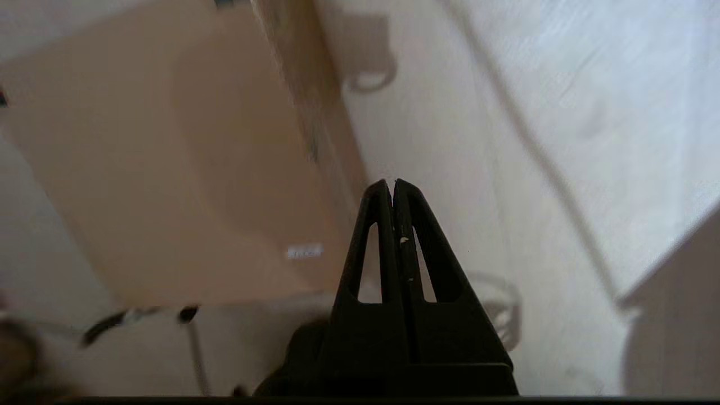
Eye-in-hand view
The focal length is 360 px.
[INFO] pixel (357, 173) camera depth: 441 mm.
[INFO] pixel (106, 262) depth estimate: 455 mm.
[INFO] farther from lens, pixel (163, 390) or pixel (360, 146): Pixel (163, 390).
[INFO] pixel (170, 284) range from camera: 448 mm.
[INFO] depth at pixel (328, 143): 361 mm.
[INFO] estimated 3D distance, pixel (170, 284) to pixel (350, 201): 254 mm.
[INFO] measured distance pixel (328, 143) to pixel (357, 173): 89 mm.
